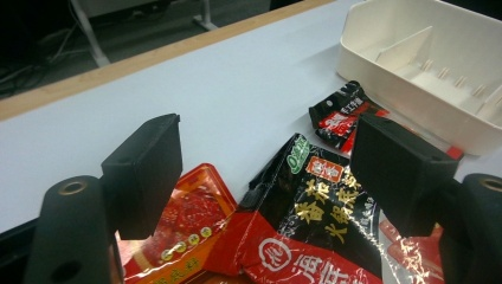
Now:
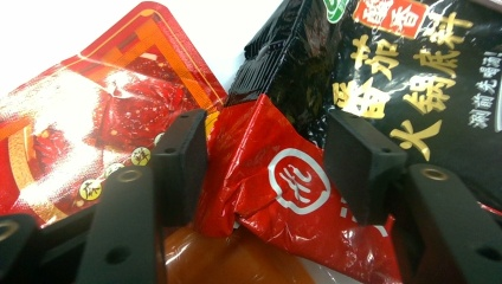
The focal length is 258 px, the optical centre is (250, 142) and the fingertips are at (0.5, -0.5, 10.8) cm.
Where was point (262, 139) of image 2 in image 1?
[256, 232]
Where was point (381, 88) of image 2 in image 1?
[320, 206]
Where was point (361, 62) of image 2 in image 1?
[310, 193]
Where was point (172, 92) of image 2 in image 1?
[211, 206]
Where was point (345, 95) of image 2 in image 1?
[301, 208]
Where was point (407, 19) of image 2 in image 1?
[333, 172]
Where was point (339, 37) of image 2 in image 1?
[298, 180]
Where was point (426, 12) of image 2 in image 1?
[342, 170]
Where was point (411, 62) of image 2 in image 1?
[334, 196]
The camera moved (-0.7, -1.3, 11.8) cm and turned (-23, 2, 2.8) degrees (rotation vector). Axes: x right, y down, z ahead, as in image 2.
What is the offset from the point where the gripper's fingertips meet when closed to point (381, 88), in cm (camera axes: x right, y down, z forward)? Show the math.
Match in image 1: (320, 206)
Lens distortion: small
Without the rotation = (320, 206) rotated by (23, -2, -2.8) degrees = (310, 98)
Disparity in x = 310 - 381 = -71 px
Pixels from centre = 310 - 250 = 60 px
Depth = (focal length * move right - pixels from centre * move ahead) / disparity = (258 * (-0.7) - 60 * 11.8) / (-71) = (-180.6 - 708) / (-71) = -888.6 / (-71) = 12.5 cm
Right of the camera = (x - centre x) * depth / focal length = (381 - 250) * 12.5 / 258 = 6.3 cm
Down from the camera = (y - centre y) * depth / focal length = (88 - 142) * 12.5 / 258 = -2.6 cm
From the fingertips = (right, down, depth) - fingertips = (6.3, -2.6, 12.5) - (0.5, -0.5, 10.8) = (5.8, -2.1, 1.7) cm
Would closing now pinch that exact spot? no
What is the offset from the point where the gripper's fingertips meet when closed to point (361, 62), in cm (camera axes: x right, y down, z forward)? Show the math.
Match in image 1: (310, 193)
Lens distortion: small
Without the rotation = (310, 193) rotated by (23, -2, -2.8) degrees = (301, 85)
Disparity in x = 301 - 361 = -60 px
Pixels from centre = 301 - 250 = 51 px
Depth = (focal length * move right - pixels from centre * move ahead) / disparity = (258 * (-0.7) - 51 * 11.8) / (-60) = (-180.6 - 601.8) / (-60) = -782.4 / (-60) = 13.0 cm
Right of the camera = (x - centre x) * depth / focal length = (361 - 250) * 13.0 / 258 = 5.6 cm
Down from the camera = (y - centre y) * depth / focal length = (62 - 142) * 13.0 / 258 = -4.0 cm
From the fingertips = (right, down, depth) - fingertips = (5.6, -4.0, 13.0) - (0.5, -0.5, 10.8) = (5.1, -3.5, 2.2) cm
Would closing now pinch that exact spot? no
